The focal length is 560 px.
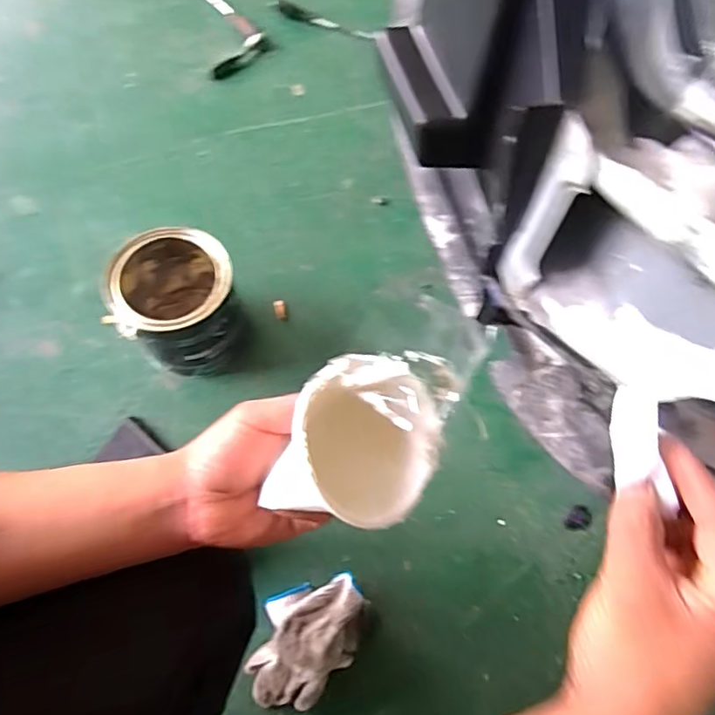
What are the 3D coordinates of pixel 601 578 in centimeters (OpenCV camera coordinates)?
(12.5, 11.3, 27.3)

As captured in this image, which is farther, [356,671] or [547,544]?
[547,544]

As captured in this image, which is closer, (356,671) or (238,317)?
(356,671)

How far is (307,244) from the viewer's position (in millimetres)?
980

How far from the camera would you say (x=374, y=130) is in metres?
1.106

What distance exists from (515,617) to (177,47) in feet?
3.925

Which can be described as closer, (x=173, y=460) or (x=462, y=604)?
(x=173, y=460)

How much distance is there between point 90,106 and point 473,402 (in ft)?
2.956

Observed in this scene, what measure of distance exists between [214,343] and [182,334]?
0.052 meters

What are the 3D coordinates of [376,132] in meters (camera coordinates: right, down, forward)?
(0.040, -0.426, 1.101)

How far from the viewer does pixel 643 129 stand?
1.141 feet

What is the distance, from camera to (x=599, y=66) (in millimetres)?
344

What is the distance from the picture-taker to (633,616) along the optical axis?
258mm

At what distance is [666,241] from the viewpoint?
0.985 feet

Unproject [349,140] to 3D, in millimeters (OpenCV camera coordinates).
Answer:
(-12, -407, 1092)

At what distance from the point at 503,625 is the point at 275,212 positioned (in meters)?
0.755

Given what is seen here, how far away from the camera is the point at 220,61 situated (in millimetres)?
1161

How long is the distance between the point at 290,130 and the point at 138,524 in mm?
921

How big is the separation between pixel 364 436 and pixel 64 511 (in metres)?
0.190

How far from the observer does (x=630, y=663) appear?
25.3 cm

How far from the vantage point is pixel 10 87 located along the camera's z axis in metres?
1.125

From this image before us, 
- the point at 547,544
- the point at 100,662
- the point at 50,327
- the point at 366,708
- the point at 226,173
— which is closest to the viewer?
the point at 100,662

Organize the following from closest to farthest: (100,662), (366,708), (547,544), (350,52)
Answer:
(100,662) → (366,708) → (547,544) → (350,52)
